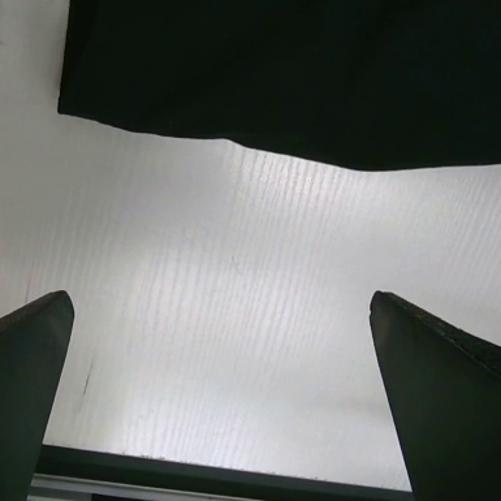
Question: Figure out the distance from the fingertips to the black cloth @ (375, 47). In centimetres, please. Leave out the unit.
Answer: 16.8

